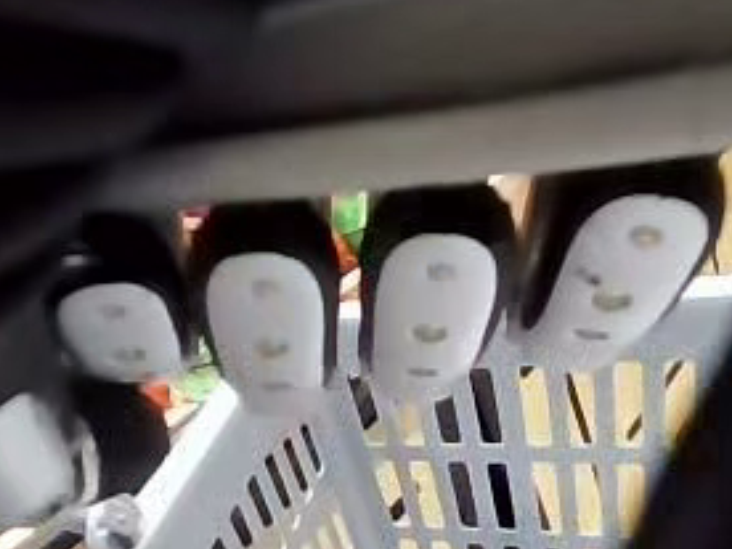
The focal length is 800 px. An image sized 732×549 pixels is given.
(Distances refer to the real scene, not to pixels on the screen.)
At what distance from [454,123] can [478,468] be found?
24.5cm

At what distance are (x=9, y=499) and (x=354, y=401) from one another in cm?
23.2

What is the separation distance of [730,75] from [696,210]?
0.056 feet

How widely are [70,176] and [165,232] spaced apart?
2.2 cm

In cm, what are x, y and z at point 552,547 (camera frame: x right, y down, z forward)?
(7.1, 10.4, 30.2)

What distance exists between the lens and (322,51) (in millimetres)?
66

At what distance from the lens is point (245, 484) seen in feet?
0.786

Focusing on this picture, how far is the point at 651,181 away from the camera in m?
0.077

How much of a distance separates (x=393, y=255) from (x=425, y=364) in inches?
0.70

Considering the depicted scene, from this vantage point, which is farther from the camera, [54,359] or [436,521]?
[436,521]

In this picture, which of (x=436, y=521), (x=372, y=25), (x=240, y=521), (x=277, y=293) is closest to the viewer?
(x=372, y=25)

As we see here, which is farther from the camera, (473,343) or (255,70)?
(473,343)

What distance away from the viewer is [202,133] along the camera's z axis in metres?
0.072

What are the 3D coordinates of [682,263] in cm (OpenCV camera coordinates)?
(3.0, -0.1, 8.3)

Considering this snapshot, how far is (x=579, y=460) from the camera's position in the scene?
0.282 meters

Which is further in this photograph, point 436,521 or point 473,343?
point 436,521

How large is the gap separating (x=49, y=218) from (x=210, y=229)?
0.021 m

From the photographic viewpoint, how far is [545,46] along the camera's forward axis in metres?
0.063

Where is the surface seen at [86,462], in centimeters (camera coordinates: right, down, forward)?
(-3.5, 2.3, 9.6)

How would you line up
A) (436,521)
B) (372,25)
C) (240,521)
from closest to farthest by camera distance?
(372,25)
(240,521)
(436,521)

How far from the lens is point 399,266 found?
0.086 meters

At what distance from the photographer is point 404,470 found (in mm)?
309

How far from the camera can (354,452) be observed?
0.999 feet
